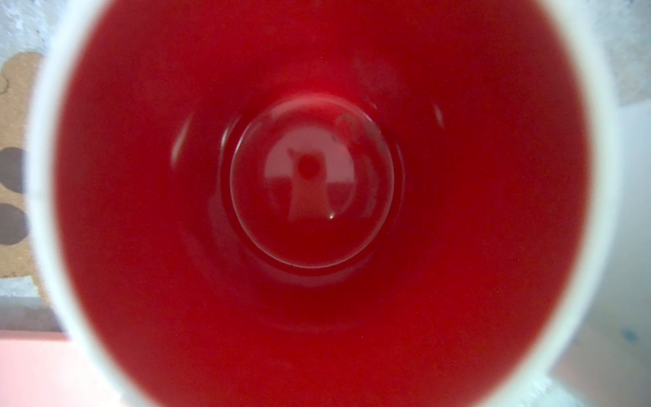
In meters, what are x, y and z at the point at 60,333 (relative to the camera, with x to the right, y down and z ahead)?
(-0.129, 0.064, 0.119)

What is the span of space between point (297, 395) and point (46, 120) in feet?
0.217

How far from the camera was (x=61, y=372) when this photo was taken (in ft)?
0.408

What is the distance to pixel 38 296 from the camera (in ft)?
0.405

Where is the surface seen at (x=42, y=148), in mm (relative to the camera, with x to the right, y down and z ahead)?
(-43, -8, 37)

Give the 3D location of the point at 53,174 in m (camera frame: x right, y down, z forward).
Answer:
(-0.042, -0.005, 0.038)

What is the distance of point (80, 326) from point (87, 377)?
0.140 meters

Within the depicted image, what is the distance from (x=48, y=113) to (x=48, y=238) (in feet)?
0.063

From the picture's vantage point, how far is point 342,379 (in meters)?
0.053

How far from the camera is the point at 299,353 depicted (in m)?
0.061

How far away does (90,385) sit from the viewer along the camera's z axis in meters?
0.125

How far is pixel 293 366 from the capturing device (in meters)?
0.056

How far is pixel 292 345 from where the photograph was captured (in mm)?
63

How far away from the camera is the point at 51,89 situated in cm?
3.6

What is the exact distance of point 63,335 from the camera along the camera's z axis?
11.9 cm

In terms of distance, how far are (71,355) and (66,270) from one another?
0.140 m

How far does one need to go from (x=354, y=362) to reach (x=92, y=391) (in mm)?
159
